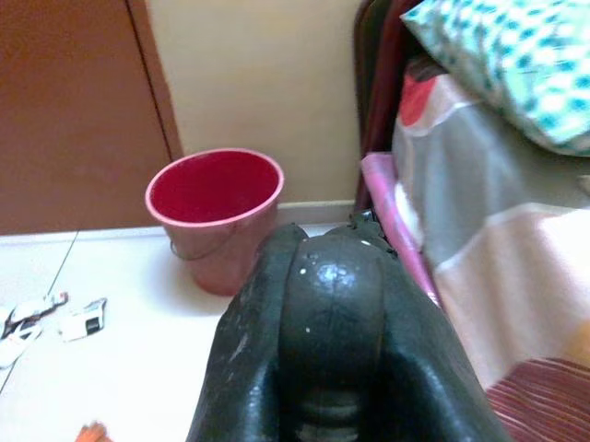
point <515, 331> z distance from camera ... 0.366 m
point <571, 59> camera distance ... 0.342 m
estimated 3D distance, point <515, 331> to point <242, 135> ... 0.730 m
